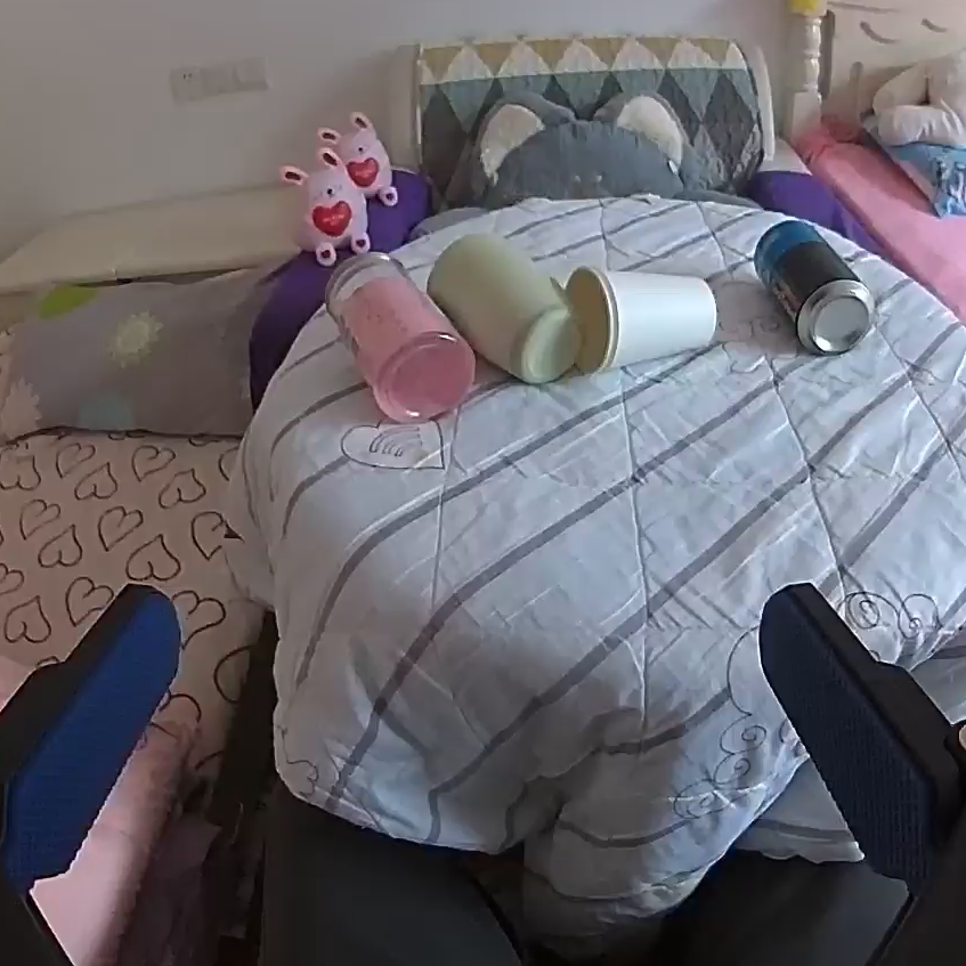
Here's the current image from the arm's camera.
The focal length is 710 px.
### The gripper is over the pink jar and must go to the white paper cup. Which way across the image should it move, left or right?
right

### Seen by the camera, which item is not farther right, the pink jar or the white paper cup?
the pink jar

